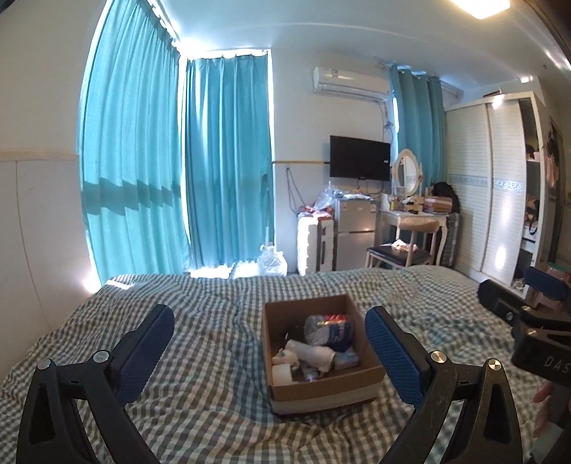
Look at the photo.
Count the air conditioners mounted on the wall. One air conditioner
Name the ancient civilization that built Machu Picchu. Machu Picchu was built by the Inca civilization.
how far away is the white tube @ (x=311, y=353) from the camera in this shot
In meters, please. Digits only. 0.40
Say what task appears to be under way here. It looks like items are being put into or taken out of an open box on the bed.
The point @ (x=209, y=417) vs the spot at (x=314, y=47): is the first one nearer the camera? Answer yes or no. yes
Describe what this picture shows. A bedroom with teal curtains, where an open box of assorted items sits on a bed with patterned bedding and black gripper fingers reach in from the bottom of the view.
Are the camera and the open cardboard box @ (x=354, y=390) less than 0.6 m apart? Answer yes or no. yes
